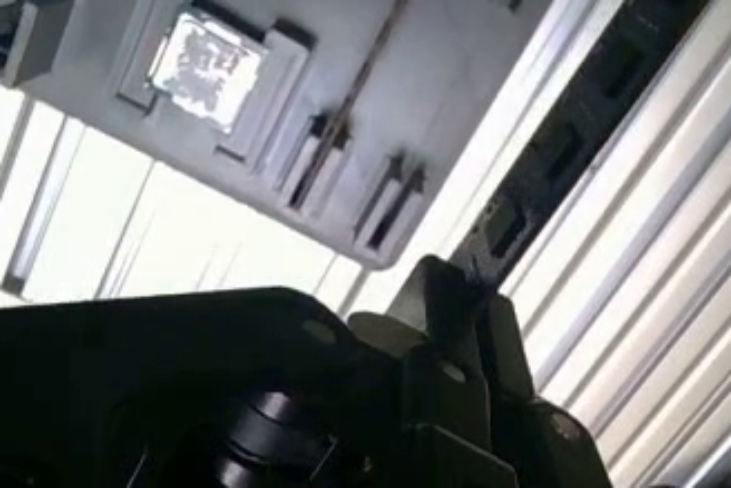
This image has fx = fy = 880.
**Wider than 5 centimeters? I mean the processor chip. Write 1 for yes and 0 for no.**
0

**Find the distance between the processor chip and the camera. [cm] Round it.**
~34 centimeters

